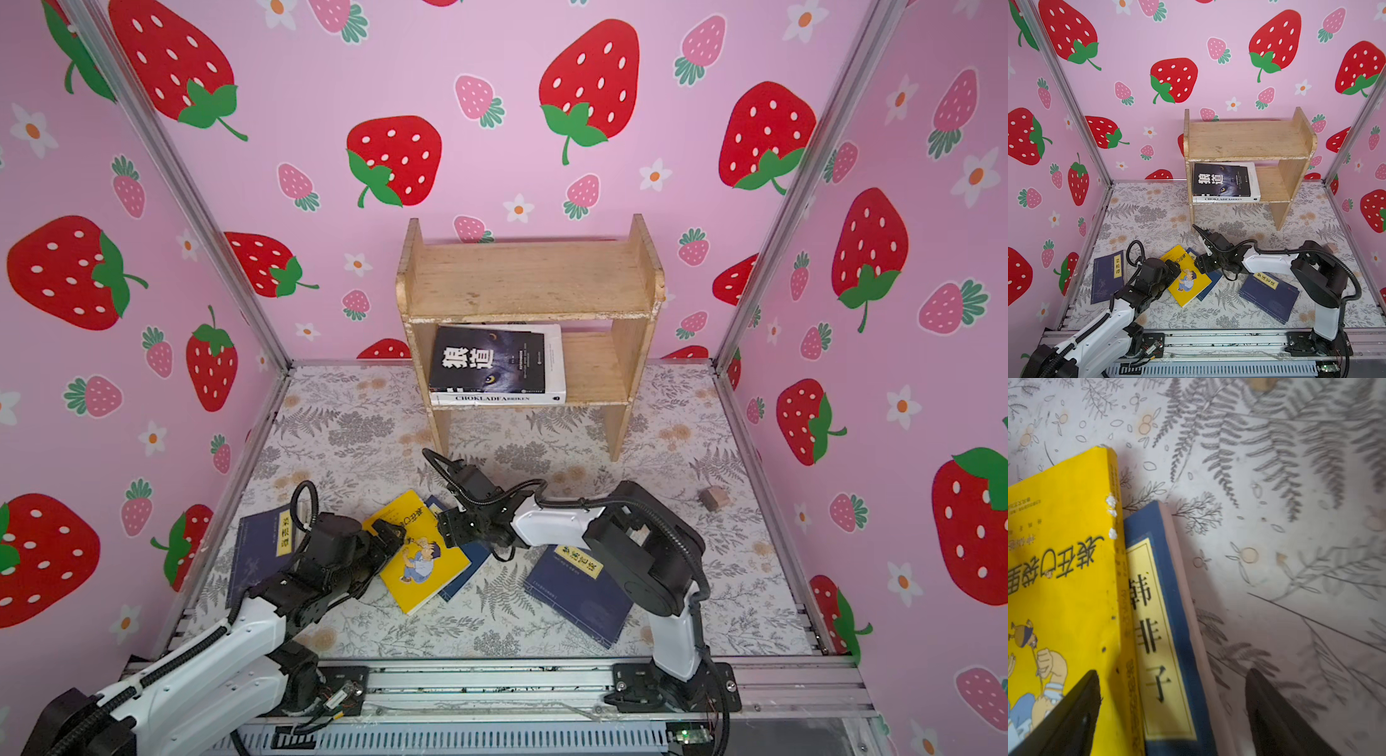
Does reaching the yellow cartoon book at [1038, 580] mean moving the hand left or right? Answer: Left
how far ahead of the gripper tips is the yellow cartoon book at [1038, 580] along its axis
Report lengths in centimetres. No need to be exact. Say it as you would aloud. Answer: Five centimetres
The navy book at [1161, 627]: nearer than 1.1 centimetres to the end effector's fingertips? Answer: No
